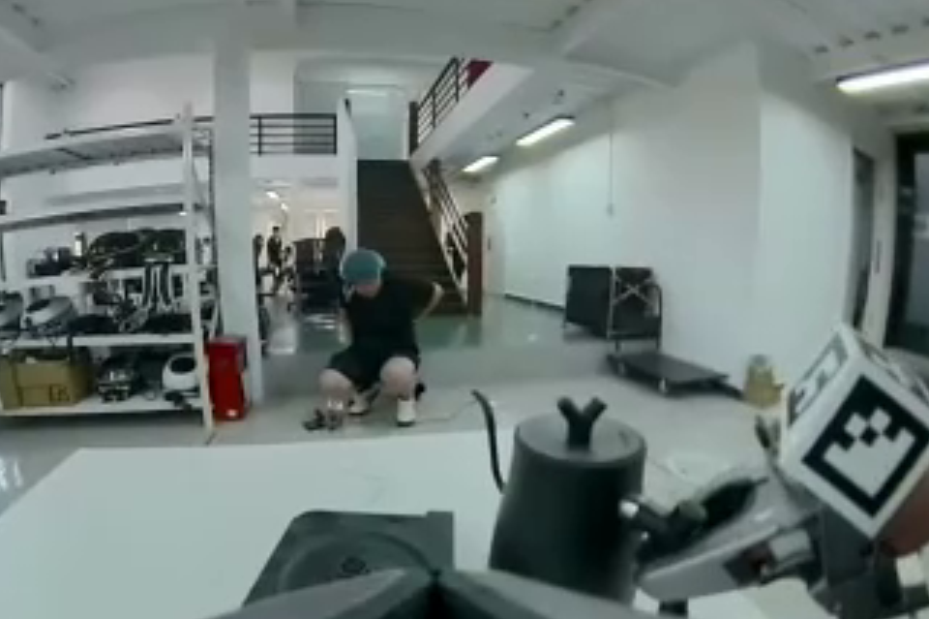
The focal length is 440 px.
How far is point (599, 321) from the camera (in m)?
3.916
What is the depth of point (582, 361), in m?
3.675
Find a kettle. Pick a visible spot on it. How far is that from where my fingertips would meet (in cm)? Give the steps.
Where the fingertips would meet: pixel (450, 554), depth ≈ 11.0 cm
Kettle: pixel (570, 501), depth ≈ 27.6 cm
Forward = object depth − fingertip depth = 27.6 − 11.0 = 16.6 cm
Right of the fingertips ≈ 9.2 cm
Down from the fingertips ≈ 4.6 cm
Straight-line distance = √(forward² + right² + down²) = √(16.6² + 9.2² + 4.6²) = 19.5 cm
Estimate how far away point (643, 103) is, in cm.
362.0
